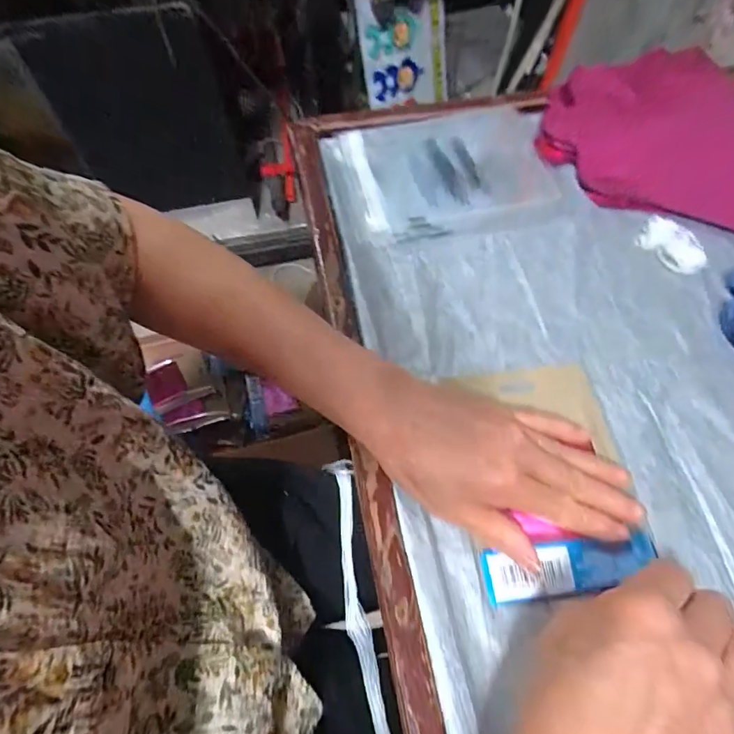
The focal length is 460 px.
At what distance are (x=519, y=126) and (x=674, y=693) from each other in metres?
0.479

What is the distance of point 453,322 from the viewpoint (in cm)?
37.5

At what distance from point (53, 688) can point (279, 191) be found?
3.846ft

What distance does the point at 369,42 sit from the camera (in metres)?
0.939

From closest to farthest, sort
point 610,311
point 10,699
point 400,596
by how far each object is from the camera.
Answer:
1. point 10,699
2. point 400,596
3. point 610,311

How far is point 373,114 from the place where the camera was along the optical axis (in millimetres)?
466

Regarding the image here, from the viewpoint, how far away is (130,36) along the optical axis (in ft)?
2.679

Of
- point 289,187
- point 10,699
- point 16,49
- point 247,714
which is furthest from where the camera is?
point 289,187

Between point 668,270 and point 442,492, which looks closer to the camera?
point 442,492

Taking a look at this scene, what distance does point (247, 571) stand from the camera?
0.345m

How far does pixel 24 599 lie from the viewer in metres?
0.195

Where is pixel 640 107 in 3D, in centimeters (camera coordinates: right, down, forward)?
(29.7, -28.1, 49.5)

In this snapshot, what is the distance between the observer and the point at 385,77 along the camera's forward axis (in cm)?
101.9

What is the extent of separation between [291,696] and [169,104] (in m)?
1.133

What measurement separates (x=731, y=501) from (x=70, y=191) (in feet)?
1.541

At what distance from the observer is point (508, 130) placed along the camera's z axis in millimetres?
467

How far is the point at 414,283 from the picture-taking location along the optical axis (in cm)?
38.9

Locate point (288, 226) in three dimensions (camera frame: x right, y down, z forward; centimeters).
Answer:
(-20.6, -37.0, 120.3)

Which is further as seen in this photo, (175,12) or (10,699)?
(175,12)

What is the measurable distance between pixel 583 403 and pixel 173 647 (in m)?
0.330

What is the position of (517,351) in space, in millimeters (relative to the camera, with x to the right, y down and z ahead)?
(121, -12, 368)

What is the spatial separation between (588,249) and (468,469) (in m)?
0.261

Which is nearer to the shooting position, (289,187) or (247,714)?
(247,714)
